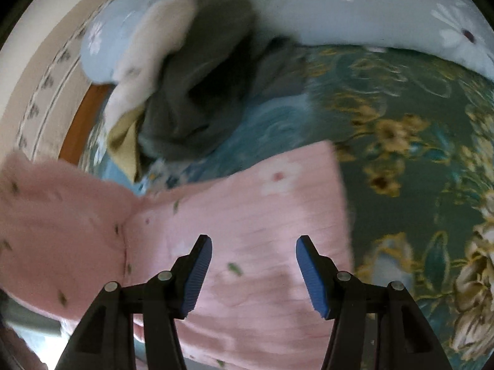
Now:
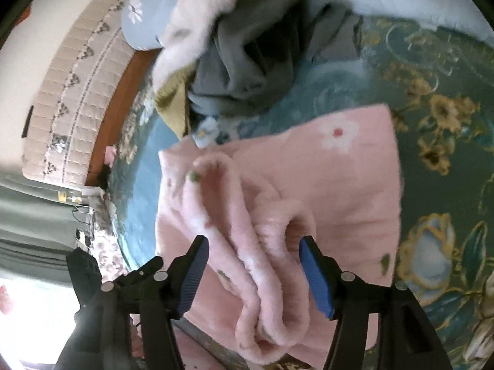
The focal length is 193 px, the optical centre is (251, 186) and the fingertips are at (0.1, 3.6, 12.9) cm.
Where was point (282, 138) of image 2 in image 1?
[227, 185]
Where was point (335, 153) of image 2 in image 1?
[277, 198]
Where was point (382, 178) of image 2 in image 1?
[326, 215]
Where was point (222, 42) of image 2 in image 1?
[170, 82]
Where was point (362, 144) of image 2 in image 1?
[305, 185]
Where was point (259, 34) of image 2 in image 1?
[206, 76]
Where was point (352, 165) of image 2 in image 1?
[295, 207]
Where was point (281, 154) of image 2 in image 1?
[224, 201]
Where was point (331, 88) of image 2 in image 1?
[275, 126]
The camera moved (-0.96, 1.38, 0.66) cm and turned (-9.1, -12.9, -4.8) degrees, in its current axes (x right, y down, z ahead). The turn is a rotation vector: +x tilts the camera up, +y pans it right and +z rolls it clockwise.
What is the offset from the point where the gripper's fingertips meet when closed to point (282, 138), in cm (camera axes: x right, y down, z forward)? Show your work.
Same point in image 1: (227, 185)
Lens distortion: too large to triangulate
Depth by eye: about 17.3 cm
Right of the camera = (x - centre x) * depth / focal length = (282 - 251) * 17.3 / 193 = 2.8 cm
Down from the camera = (y - centre y) * depth / focal length = (138 - 186) * 17.3 / 193 = -4.3 cm
From the fingertips = (right, down, depth) - fingertips = (2.8, -4.3, 17.3) - (0.1, 3.6, 12.9) = (2.7, -7.9, 4.4) cm
Would the fingertips close on that exact spot? no
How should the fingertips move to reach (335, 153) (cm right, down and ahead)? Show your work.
Same point in image 1: (277, 198)
Lens distortion: too large to triangulate
Depth by eye: about 14.1 cm
Right of the camera: about 6.6 cm
Down from the camera: about -2.6 cm
From the fingertips = (right, down, depth) - fingertips = (6.6, -2.6, 14.1) - (0.1, 3.6, 12.9) = (6.5, -6.2, 1.2) cm
Would the fingertips close on that exact spot? no
